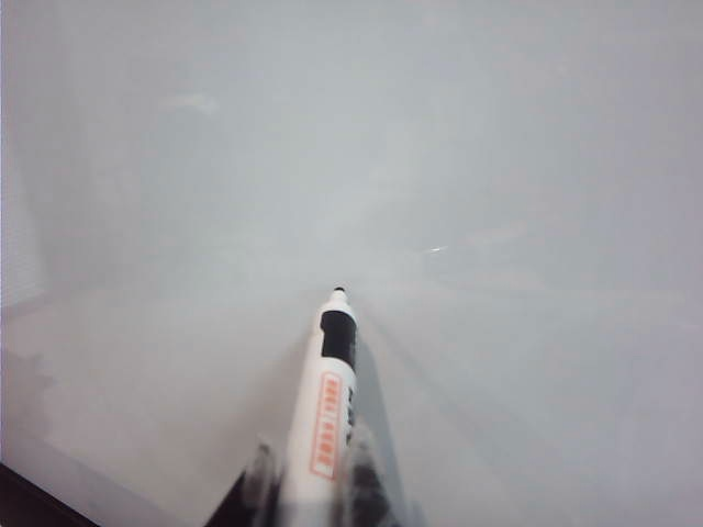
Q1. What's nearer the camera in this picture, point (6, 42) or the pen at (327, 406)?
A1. the pen at (327, 406)

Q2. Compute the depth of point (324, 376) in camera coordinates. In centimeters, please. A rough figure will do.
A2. 12 centimeters

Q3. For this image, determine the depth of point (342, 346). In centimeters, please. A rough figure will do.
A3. 14 centimeters

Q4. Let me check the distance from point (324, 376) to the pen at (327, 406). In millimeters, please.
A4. 12 millimeters

